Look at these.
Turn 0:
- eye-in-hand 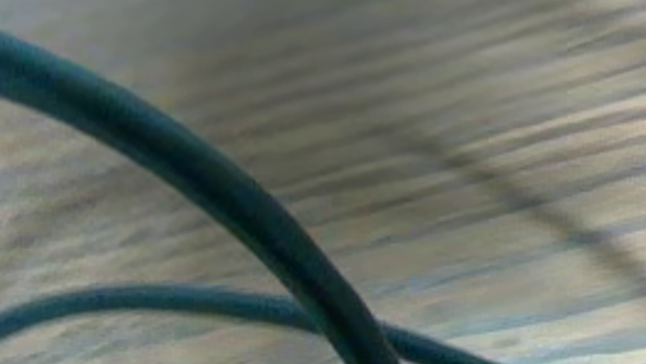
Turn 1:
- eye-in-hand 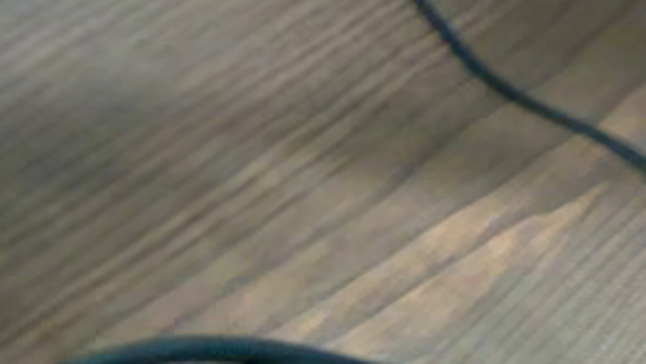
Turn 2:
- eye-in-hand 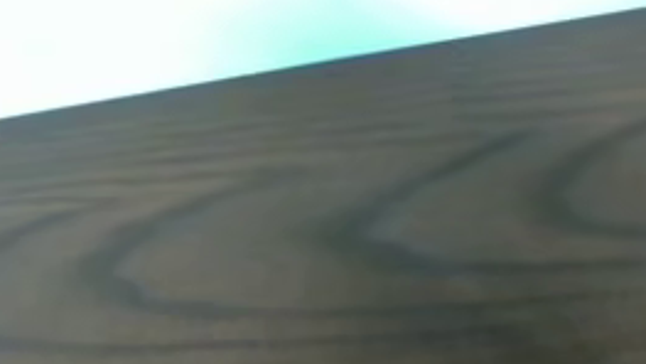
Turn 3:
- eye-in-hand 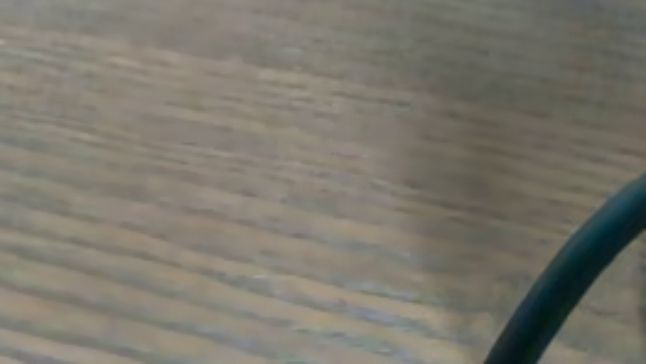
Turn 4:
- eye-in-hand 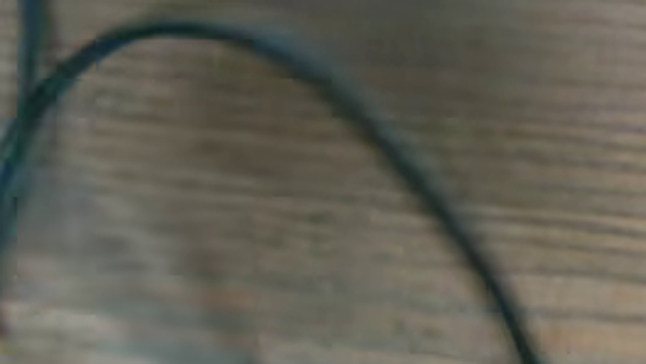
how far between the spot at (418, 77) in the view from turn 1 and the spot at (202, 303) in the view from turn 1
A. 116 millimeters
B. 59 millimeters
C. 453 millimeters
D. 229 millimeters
A
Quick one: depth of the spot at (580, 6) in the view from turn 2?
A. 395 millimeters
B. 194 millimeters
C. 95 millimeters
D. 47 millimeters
A
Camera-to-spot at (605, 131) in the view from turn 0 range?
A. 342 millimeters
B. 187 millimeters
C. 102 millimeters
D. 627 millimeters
B
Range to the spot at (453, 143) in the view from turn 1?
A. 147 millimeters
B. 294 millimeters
B
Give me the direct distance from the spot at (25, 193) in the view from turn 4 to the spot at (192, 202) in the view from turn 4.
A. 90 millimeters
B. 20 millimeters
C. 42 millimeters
C
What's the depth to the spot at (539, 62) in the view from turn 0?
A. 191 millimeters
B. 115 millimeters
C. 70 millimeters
A
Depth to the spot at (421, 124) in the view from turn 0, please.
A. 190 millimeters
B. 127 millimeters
A
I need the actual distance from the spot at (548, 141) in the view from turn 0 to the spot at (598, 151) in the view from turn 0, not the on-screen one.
12 millimeters
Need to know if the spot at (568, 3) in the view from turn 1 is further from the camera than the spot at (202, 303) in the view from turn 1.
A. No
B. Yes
B
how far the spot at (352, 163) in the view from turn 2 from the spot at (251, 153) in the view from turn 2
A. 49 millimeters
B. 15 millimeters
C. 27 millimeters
A
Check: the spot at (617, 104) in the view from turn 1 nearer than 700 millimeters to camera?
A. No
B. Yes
B
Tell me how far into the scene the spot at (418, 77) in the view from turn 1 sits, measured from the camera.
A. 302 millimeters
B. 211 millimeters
A
